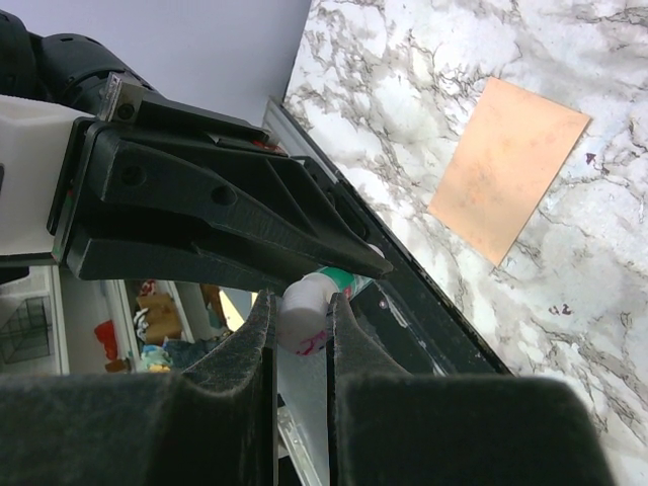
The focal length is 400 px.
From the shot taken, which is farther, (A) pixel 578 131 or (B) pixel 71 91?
(A) pixel 578 131

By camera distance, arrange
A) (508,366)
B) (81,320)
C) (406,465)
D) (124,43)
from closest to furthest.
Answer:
(406,465), (508,366), (124,43), (81,320)

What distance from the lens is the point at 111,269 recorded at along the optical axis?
150 mm

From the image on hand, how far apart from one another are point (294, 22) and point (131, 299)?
2303 millimetres

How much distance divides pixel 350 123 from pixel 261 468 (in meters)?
0.569

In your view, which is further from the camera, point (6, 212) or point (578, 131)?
point (578, 131)

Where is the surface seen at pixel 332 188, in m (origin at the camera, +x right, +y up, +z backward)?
(0.009, 0.091, -0.633)

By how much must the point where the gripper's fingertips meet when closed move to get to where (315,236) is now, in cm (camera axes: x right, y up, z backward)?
(0.1, 2.4, -2.1)

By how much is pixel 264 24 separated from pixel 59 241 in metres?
0.662

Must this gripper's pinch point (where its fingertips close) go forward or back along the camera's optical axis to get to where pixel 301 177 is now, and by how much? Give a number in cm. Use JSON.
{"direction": "forward", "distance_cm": 5.2}

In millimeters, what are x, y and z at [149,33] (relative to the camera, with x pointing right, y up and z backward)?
(-279, 333, -616)

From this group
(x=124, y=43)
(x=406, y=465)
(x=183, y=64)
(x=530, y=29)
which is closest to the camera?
(x=406, y=465)

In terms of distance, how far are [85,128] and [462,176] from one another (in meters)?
0.383

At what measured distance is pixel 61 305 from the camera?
7.500 feet

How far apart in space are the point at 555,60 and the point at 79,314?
284.8cm

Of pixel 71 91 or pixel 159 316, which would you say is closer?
pixel 71 91

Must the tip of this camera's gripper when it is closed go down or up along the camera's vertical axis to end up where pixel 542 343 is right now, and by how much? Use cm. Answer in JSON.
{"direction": "down", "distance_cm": 7.6}

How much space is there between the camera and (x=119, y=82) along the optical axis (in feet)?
0.426

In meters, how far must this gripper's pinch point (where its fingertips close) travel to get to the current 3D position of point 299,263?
0.040

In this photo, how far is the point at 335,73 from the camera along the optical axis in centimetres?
61.0

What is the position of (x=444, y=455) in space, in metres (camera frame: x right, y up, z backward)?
(0.009, -0.016, -0.030)

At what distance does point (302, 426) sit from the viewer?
804 mm

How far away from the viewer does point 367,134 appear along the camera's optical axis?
1.855ft

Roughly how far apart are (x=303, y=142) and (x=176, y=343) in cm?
181.9

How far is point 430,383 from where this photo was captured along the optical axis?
0.109 ft

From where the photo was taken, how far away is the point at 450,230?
1.515 ft

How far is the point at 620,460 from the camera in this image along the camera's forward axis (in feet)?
1.102
